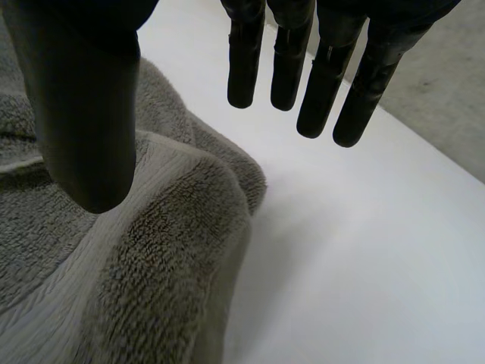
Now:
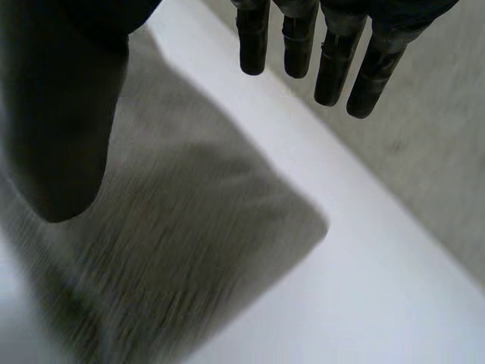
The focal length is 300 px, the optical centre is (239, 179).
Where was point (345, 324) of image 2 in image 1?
[368, 275]
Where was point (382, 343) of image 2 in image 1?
[410, 292]
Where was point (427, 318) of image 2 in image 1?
[466, 263]
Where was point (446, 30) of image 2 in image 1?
out of view
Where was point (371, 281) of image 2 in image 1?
[398, 232]
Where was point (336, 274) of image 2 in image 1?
[357, 228]
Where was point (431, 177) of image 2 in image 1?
[467, 114]
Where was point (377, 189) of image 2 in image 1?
[405, 138]
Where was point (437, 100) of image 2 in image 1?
[465, 25]
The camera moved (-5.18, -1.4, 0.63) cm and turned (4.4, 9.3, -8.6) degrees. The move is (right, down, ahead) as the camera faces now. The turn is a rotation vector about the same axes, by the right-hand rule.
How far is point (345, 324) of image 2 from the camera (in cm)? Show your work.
Match in image 1: (368, 275)
Lens distortion: small
With the camera's turn undone = (368, 275) rotated by (-4.4, -9.3, 8.6) degrees = (300, 310)
Shift in x = 300 - 345 = -45 px
Pixels from centre = 300 - 239 = 61 px
Depth = (focal length * move right - pixels from centre * move ahead) / shift = (300 * (-5.18) - 61 * 0.63) / (-45) = (-1554 - 38.43) / (-45) = -1592.43 / (-45) = 35.4 cm
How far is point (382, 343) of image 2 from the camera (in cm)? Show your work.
Match in image 1: (410, 292)
Lens distortion: small
With the camera's turn undone = (410, 292) rotated by (-4.4, -9.3, 8.6) degrees = (336, 330)
Shift in x = 336 - 382 = -46 px
Pixels from centre = 336 - 239 = 97 px
Depth = (focal length * move right - pixels from centre * move ahead) / shift = (300 * (-5.18) - 97 * 0.63) / (-46) = (-1554 - 61.11) / (-46) = -1615.11 / (-46) = 35.1 cm
